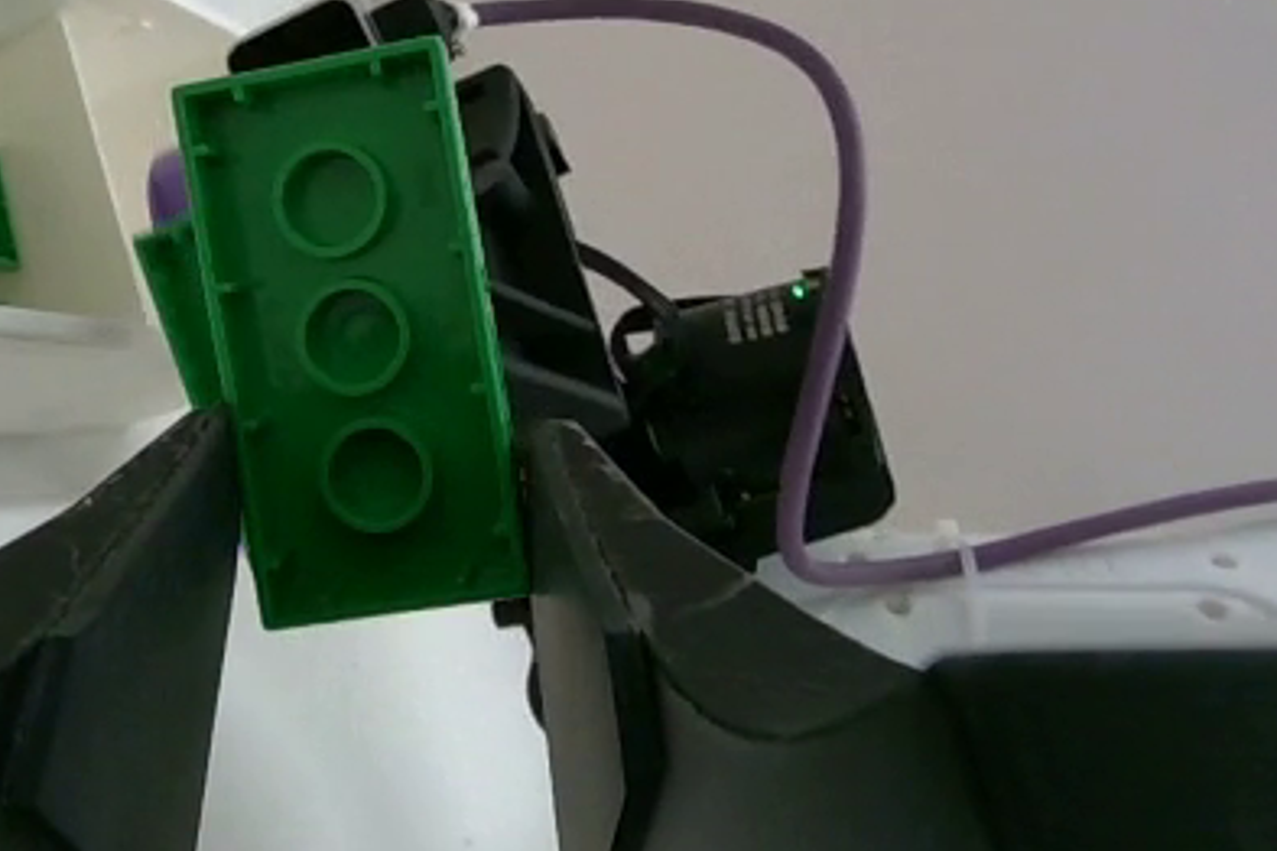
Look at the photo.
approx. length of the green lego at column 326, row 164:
2.4 inches
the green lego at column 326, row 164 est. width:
1.2 inches
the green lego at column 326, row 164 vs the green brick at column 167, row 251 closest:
The green lego
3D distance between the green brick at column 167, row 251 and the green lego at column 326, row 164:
2.7 inches
